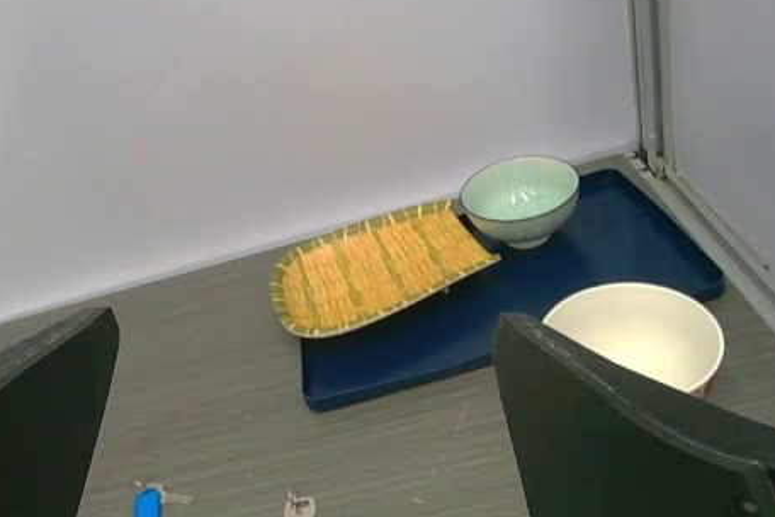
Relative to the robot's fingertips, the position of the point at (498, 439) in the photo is lower.
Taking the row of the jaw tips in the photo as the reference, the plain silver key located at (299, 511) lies below it.
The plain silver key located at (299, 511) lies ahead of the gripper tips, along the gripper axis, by 8.4cm.
